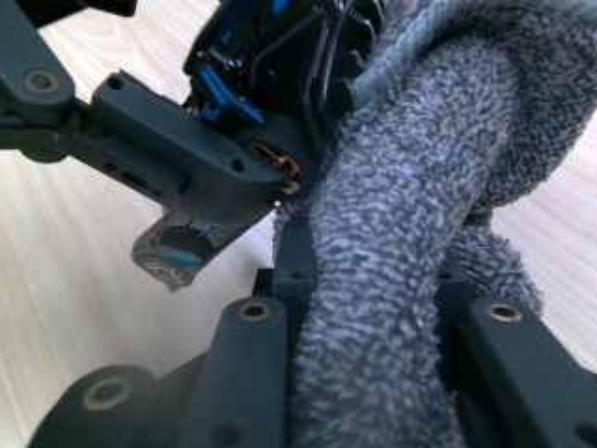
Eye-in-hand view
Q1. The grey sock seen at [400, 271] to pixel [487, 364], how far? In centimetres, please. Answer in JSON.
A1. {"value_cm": 2.0}

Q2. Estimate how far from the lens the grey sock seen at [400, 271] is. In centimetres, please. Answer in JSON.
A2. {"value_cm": 6.9}

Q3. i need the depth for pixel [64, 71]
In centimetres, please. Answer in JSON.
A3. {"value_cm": 7.7}

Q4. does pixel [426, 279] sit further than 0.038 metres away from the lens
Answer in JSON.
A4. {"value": true}

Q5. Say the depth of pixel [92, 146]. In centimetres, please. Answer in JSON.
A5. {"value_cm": 8.2}

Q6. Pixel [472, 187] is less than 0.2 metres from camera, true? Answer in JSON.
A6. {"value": true}

